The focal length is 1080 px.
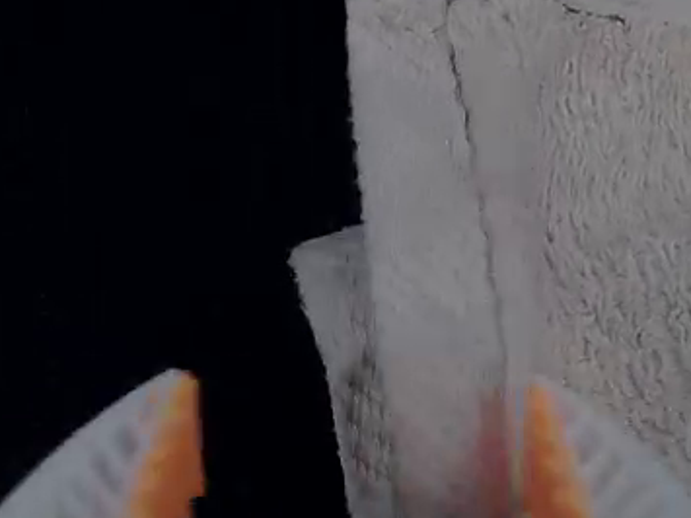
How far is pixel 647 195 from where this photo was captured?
0.535ft

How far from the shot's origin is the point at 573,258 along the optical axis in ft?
0.518

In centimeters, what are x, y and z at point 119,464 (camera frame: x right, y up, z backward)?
(-2.3, -2.1, -10.3)

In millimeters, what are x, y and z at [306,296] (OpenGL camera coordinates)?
(-6, -6, -170)

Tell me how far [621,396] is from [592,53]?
2.17 inches

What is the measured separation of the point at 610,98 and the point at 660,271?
29 mm

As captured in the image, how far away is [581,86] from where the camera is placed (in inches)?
6.49

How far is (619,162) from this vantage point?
16.3cm

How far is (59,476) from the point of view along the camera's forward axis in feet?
0.332

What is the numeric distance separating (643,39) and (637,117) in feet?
0.049

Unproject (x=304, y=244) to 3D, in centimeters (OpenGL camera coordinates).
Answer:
(-0.7, 0.2, -18.0)

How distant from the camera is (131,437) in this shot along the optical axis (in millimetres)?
107

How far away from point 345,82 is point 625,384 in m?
0.077

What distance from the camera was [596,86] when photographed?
166mm

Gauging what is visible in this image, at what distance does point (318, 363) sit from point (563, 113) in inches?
2.21

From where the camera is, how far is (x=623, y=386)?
0.512 feet

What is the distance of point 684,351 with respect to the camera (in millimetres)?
160

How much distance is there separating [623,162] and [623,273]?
0.058ft
